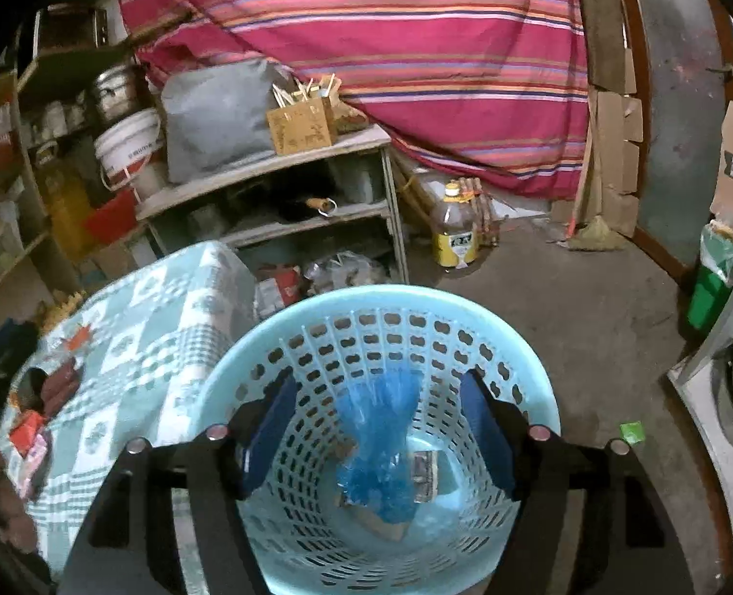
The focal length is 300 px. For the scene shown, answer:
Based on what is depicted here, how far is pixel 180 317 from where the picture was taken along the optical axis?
0.325 m

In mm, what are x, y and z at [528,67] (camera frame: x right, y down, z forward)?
(612, -883, 762)

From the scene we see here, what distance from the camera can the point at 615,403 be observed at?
0.556m

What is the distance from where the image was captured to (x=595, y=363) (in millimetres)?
669

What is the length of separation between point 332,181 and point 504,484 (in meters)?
0.915

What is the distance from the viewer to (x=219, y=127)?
664 millimetres

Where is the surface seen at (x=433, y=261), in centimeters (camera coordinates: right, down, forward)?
(26.5, -14.2, 116.1)

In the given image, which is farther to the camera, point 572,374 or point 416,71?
point 416,71

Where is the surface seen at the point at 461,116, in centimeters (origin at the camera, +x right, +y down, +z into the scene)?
(34.3, -66.1, 90.8)

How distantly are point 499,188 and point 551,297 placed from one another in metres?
0.542

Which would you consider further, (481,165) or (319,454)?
(481,165)

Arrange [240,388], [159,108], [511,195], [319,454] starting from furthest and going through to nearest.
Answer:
[511,195] > [159,108] > [319,454] > [240,388]

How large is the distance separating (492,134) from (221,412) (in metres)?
1.194

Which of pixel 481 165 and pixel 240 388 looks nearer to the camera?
pixel 240 388

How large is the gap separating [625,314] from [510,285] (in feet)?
1.532

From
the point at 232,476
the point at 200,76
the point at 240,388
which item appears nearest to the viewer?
the point at 232,476

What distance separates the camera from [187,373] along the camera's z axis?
246mm

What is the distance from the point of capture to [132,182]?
764mm

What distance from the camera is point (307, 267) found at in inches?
39.95

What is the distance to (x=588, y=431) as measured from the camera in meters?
0.534

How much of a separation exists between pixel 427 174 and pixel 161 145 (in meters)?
1.055

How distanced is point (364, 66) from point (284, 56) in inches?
10.98

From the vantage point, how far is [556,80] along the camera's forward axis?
78.1 centimetres
